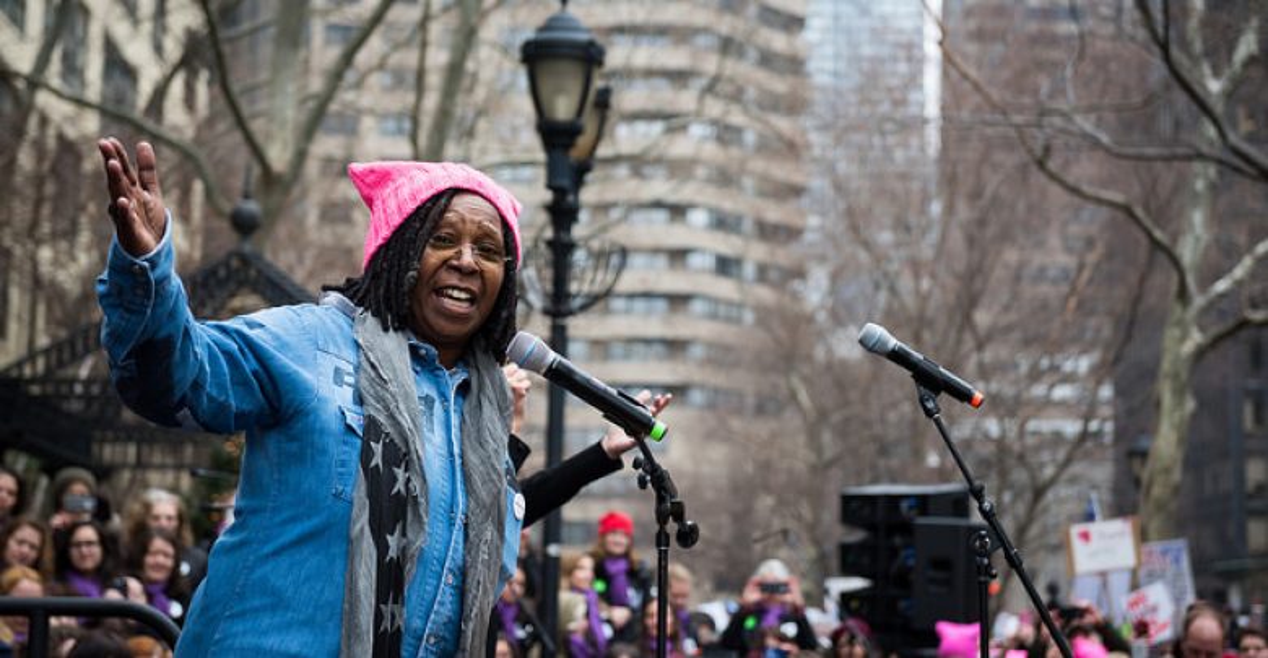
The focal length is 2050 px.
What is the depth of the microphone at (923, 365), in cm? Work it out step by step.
Edges: (860, 329), (980, 406)
Actual size parallel to the image plane ≈ 41.9 cm
Apparent size = √((980 − 860)² + (406 − 329)²) = 143 px
Depth = focal length × actual size ÷ apparent size = 2050 × 41.9 ÷ 143 = 600.7 cm
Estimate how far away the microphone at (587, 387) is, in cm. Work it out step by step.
Edges: (510, 341), (666, 434)
Actual size parallel to the image plane ≈ 43.1 cm
Apparent size = √((666 − 510)² + (434 − 341)²) = 182 px
Depth = focal length × actual size ÷ apparent size = 2050 × 43.1 ÷ 182 = 485.5 cm
